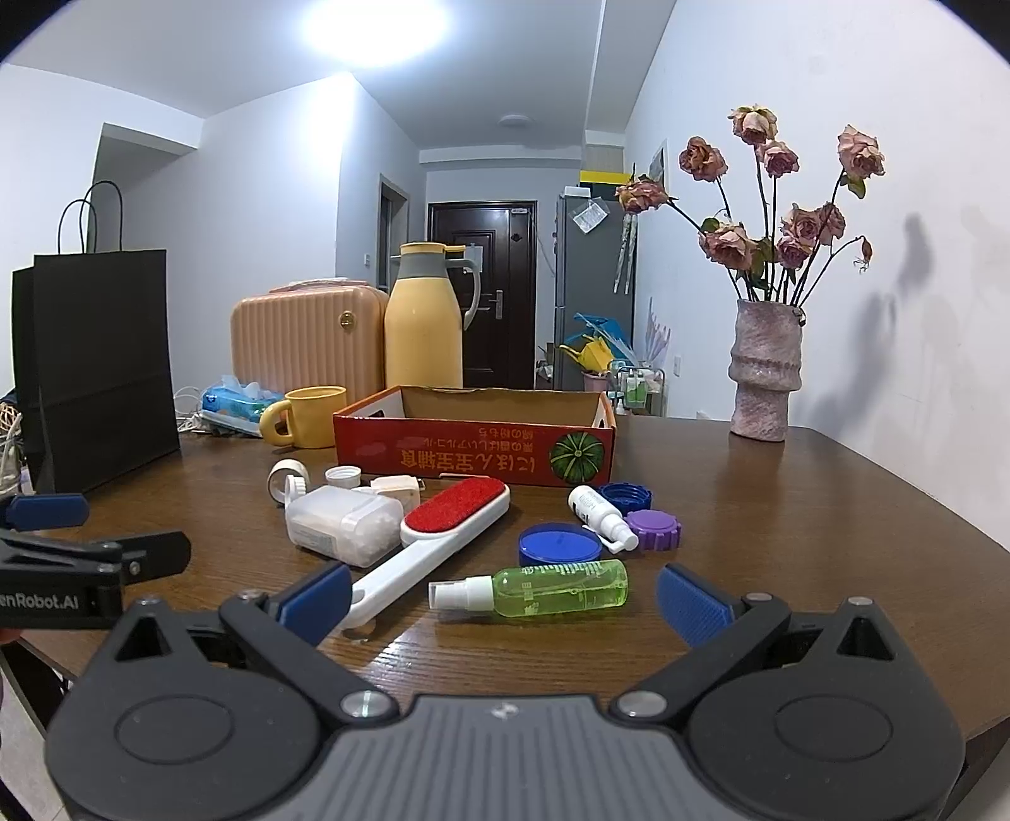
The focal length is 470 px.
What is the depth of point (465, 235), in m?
4.61
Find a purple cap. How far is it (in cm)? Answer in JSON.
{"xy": [657, 531], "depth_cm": 37.7}
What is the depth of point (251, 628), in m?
0.07
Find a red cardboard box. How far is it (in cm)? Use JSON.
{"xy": [521, 437], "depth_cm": 49.9}
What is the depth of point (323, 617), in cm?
11.0
